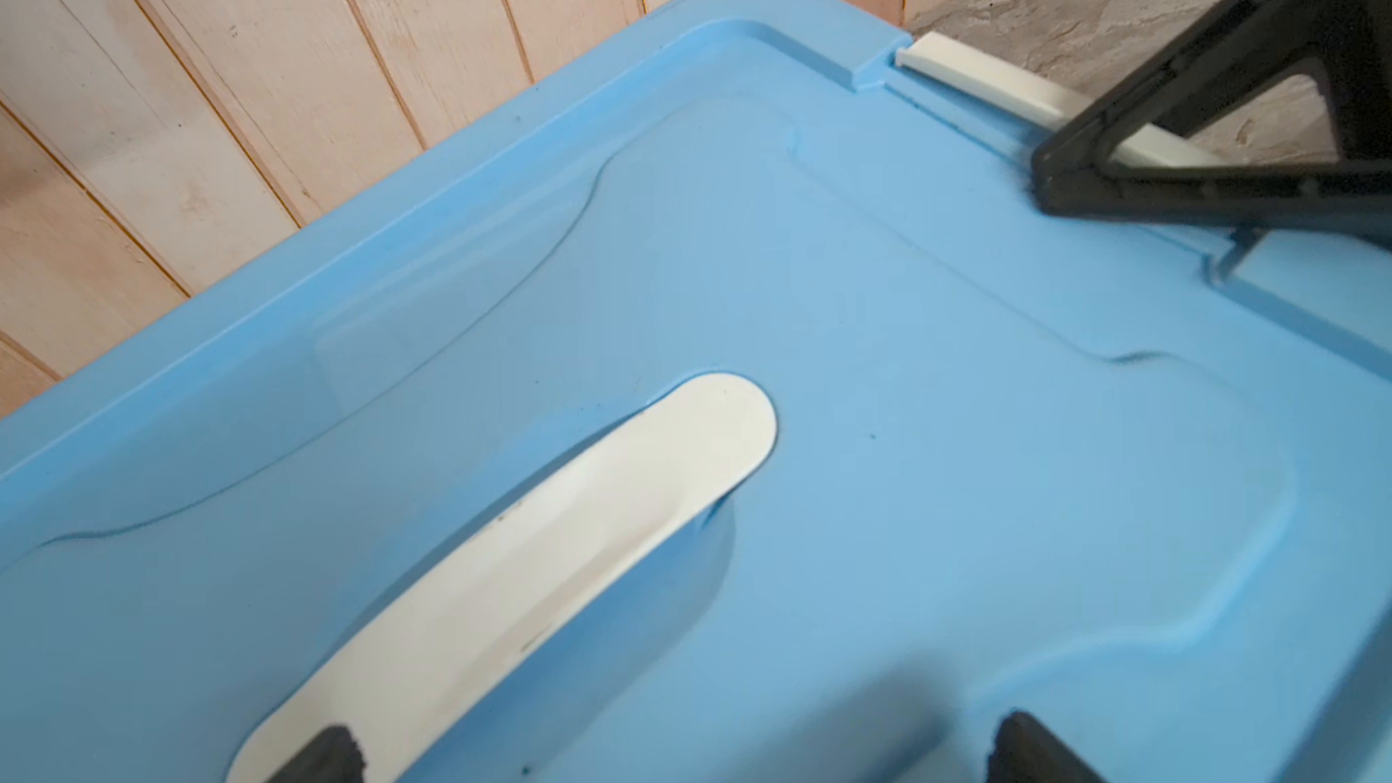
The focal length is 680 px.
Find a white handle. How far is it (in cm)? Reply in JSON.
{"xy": [602, 512], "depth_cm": 12.7}
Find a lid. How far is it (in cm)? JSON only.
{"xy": [1203, 494], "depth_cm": 11.6}
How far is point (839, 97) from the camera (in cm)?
19.0
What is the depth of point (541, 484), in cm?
13.1
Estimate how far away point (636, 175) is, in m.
0.184
